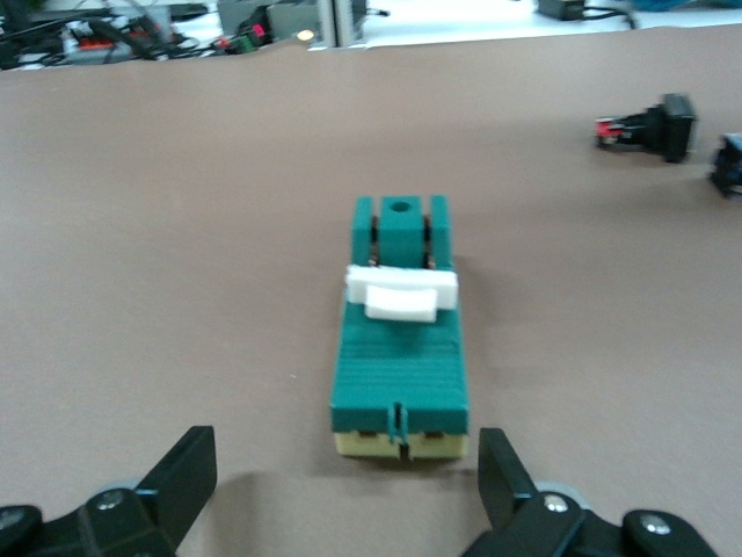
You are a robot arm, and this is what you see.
Which one would leave more free room on a small plate if set down on it, the switch at pixel 402,335 or the white lever at pixel 402,296?
A. the white lever
B. the switch
Answer:
A
When carrying the switch at pixel 402,335 past obstacles, does the arm need more clearance than with the white lever at pixel 402,296?
A. no
B. yes
Answer:
B
